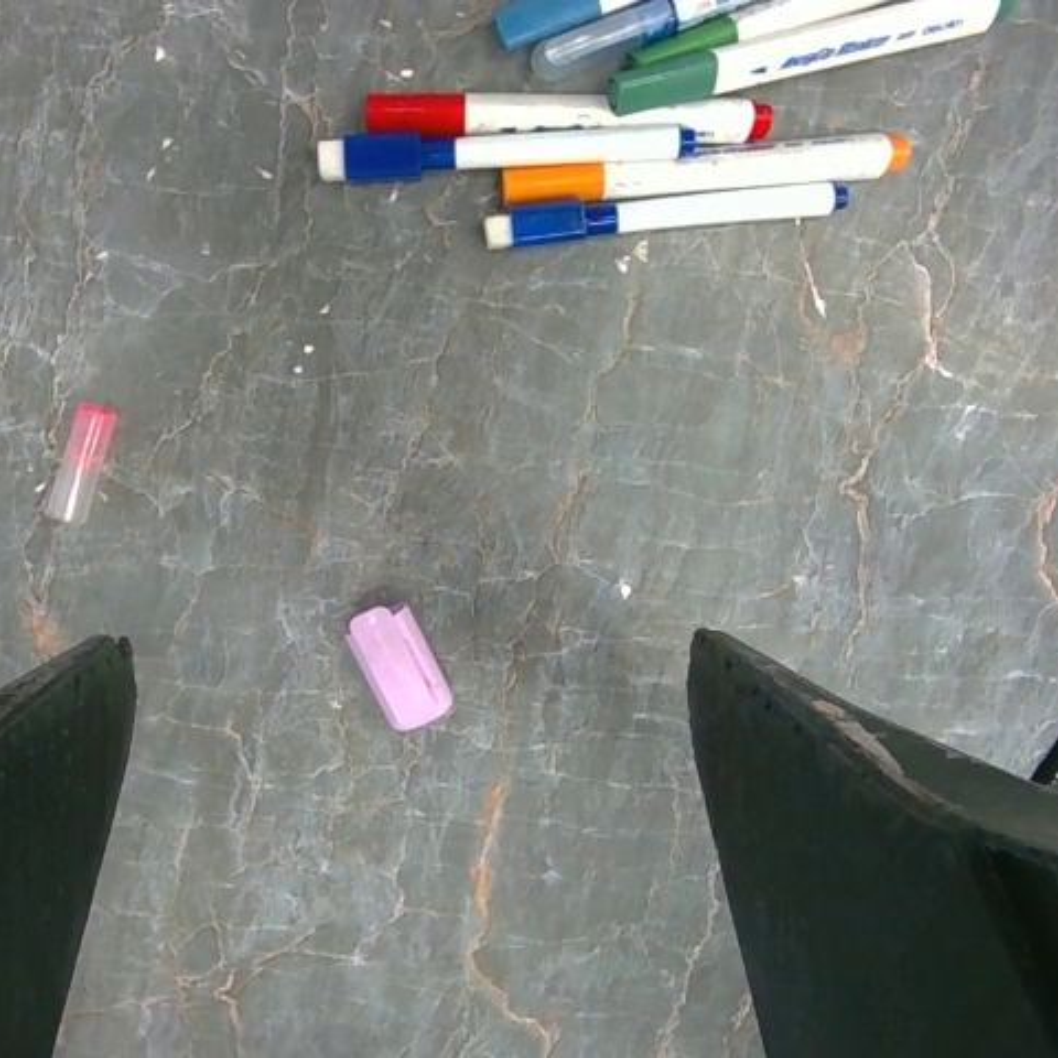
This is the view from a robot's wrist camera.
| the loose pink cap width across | 2.4 cm. |
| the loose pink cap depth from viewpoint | 31.1 cm. |
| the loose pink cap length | 4.3 cm. |
